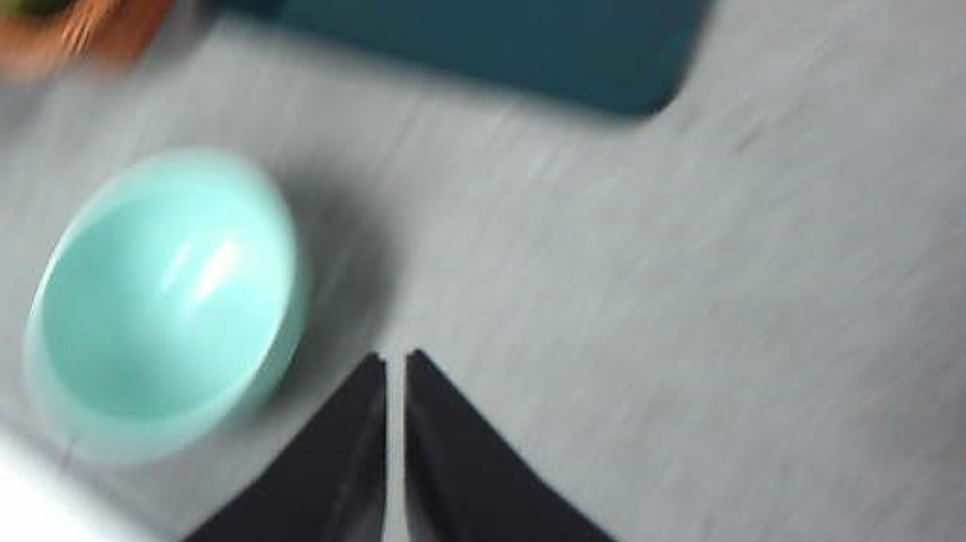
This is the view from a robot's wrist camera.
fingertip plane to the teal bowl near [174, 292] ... 24.8 centimeters
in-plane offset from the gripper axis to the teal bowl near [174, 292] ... left: 10.2 centimeters; down: 12.3 centimeters
